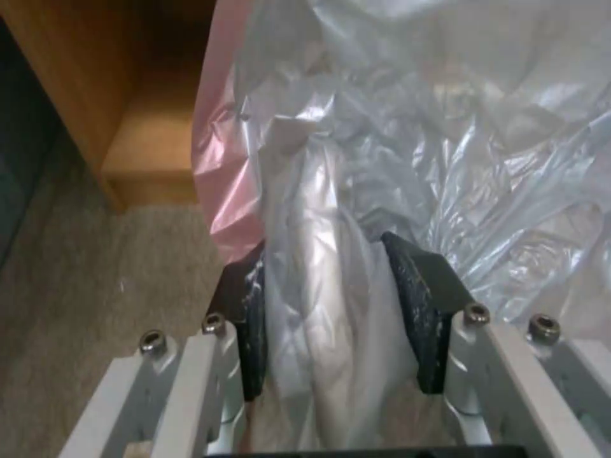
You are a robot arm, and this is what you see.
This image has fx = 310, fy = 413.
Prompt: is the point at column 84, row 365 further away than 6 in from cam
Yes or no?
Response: yes

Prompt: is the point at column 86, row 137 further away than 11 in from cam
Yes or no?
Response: yes

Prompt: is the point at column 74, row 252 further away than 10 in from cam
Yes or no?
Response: yes

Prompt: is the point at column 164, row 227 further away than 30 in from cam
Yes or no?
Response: no

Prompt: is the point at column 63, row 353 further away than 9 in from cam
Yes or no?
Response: yes

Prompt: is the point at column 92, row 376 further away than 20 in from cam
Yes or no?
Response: no

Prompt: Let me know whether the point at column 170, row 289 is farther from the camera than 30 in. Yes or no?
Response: no

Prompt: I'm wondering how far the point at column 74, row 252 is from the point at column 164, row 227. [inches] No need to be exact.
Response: 5 in

